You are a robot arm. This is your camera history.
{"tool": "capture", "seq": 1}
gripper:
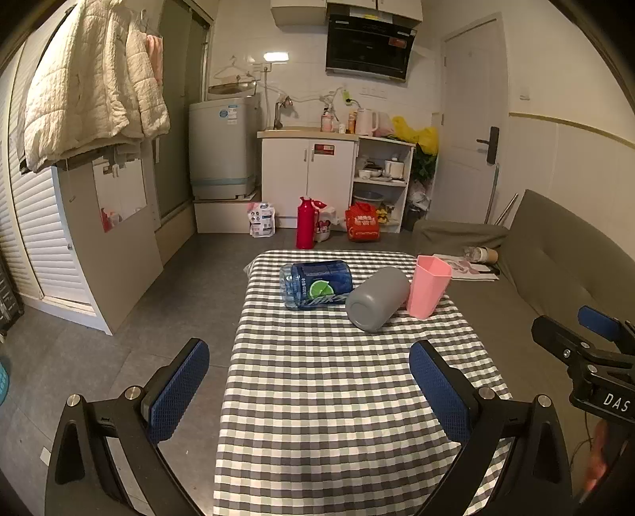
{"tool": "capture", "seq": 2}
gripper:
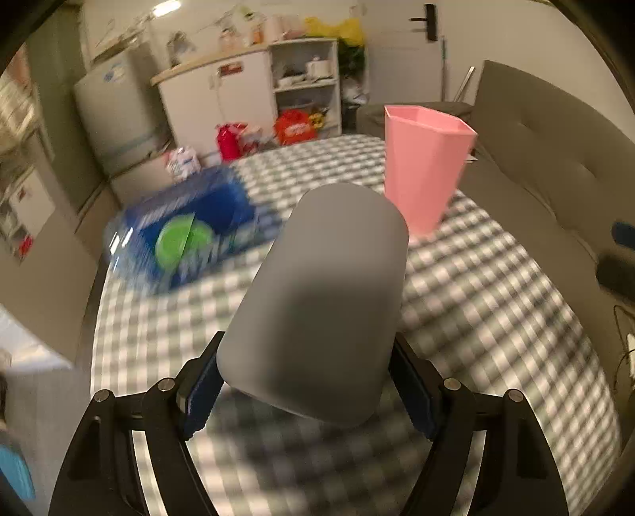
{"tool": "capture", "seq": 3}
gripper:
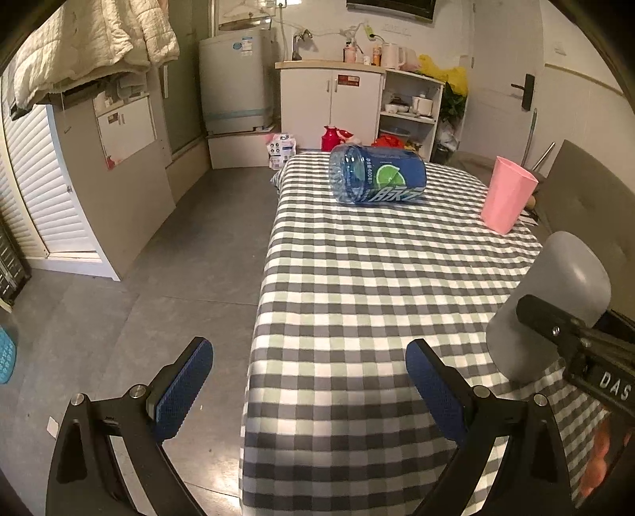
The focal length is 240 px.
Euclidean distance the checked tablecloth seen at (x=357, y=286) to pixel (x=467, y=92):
87.2 inches
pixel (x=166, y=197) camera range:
45.3 inches
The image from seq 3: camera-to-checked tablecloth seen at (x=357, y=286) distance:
7.5 inches
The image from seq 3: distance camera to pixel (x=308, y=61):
46.7 inches
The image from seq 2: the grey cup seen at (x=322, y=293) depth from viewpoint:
3.3 inches
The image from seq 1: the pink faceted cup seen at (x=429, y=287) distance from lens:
13.5 inches
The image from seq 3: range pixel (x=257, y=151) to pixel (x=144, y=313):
52.6 inches
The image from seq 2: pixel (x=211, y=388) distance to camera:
3.2 inches
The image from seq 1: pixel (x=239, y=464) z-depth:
7.2 inches
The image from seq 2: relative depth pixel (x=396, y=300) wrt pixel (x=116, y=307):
-2.7 inches
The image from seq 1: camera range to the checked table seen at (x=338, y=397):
10.3 inches
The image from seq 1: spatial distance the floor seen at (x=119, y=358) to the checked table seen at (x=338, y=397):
40.1 inches
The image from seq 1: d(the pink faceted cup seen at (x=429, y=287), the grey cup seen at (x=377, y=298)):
3.6 inches
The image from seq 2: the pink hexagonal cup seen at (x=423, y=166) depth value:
5.2 inches
